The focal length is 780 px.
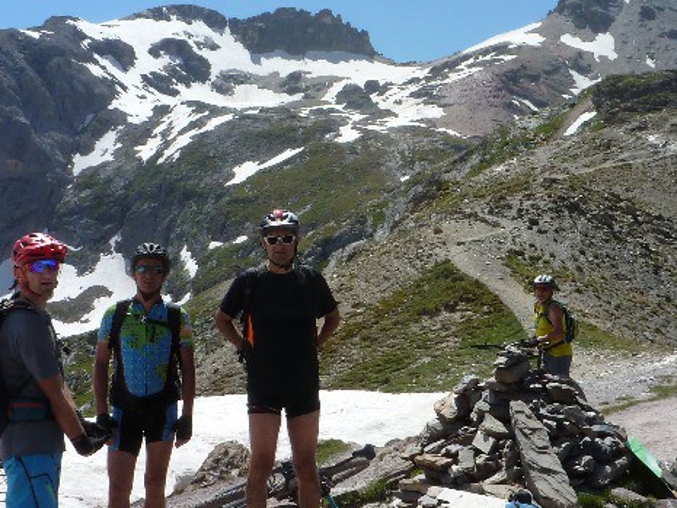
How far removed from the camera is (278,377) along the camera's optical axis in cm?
844

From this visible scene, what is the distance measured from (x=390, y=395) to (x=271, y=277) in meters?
19.4

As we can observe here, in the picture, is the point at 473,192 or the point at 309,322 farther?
the point at 473,192

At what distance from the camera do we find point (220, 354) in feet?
170

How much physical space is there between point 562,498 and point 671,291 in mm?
38194

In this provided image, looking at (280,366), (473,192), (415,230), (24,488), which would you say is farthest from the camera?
(473,192)

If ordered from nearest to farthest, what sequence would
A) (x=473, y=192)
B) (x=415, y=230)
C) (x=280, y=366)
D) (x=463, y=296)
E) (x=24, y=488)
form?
1. (x=24, y=488)
2. (x=280, y=366)
3. (x=463, y=296)
4. (x=415, y=230)
5. (x=473, y=192)

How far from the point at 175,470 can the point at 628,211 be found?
45.0 m

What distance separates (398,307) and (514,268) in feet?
24.4

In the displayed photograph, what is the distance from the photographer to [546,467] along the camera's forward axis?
445 inches

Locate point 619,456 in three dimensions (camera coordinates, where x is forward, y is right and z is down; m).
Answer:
(12.37, 4.43, 3.18)

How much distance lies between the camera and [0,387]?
6713 millimetres

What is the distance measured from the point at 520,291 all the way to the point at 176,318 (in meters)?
33.1

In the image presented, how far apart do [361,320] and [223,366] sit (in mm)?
10006

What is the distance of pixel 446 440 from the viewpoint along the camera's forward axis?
13.3m

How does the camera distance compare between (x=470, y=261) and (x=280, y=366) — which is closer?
(x=280, y=366)

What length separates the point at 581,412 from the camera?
42.3ft

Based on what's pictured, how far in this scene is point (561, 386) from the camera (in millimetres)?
13646

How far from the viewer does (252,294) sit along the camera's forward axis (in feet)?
28.2

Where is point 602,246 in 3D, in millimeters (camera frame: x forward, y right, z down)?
(48252, 16466, -443)

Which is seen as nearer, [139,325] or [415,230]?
[139,325]

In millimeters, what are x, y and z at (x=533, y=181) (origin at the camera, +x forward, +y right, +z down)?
(66453, 16846, -6243)

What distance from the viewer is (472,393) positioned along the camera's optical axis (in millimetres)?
13755
